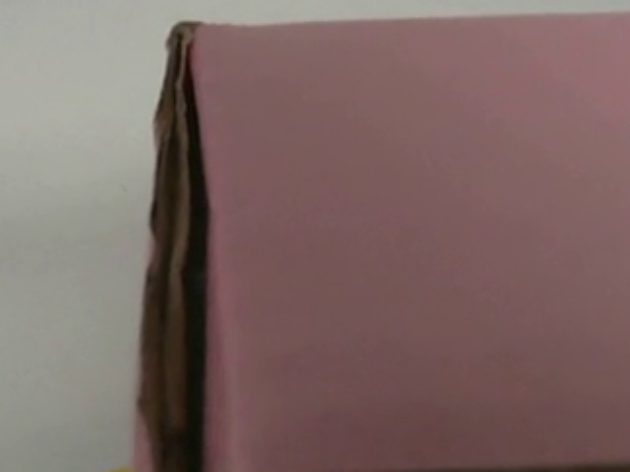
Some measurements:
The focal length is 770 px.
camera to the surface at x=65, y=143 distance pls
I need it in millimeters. 265 mm.
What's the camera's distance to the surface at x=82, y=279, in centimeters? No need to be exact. 23 cm.
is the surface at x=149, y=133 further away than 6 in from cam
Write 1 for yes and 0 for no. 1
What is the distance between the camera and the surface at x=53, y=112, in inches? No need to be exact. 11 in.
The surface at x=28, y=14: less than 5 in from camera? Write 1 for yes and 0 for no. 0
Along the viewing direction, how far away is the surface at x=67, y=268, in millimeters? 232 mm.
